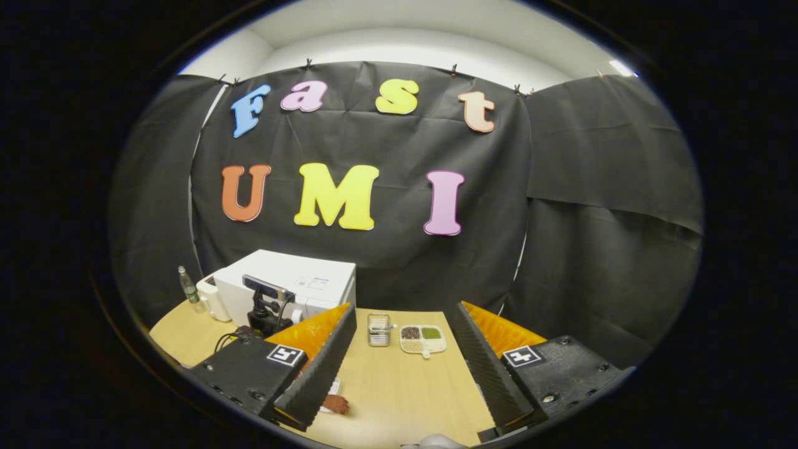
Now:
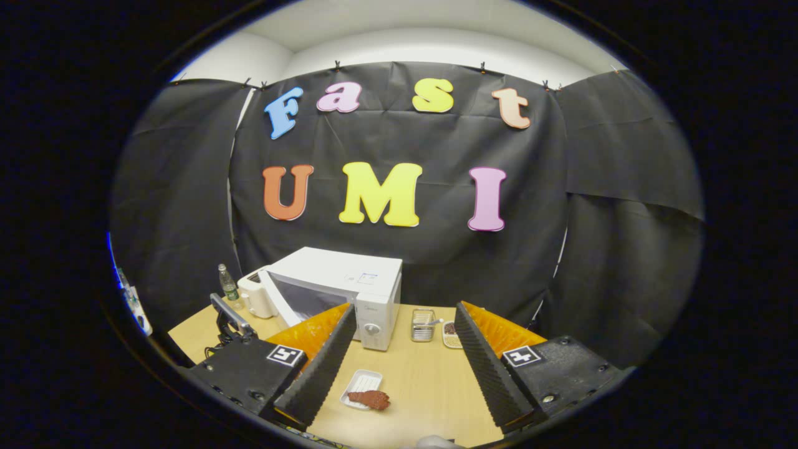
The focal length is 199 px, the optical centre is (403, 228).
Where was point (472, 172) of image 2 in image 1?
[430, 175]
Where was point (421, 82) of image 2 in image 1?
[387, 83]
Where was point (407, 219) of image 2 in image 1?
[362, 222]
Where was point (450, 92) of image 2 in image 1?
[415, 94]
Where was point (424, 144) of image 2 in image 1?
[383, 146]
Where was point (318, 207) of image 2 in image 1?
[274, 208]
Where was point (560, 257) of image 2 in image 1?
[520, 262]
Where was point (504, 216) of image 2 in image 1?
[461, 220]
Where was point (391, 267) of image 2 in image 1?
[343, 272]
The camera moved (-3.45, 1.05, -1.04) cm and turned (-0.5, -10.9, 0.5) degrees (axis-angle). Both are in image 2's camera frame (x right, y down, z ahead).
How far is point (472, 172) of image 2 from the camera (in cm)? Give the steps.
Same point in image 1: (430, 175)
Lens distortion: too large to triangulate
Estimated depth: about 81.7 cm
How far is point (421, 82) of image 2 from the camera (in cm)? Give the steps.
Same point in image 1: (387, 83)
Lens distortion: too large to triangulate
Estimated depth: about 76.8 cm
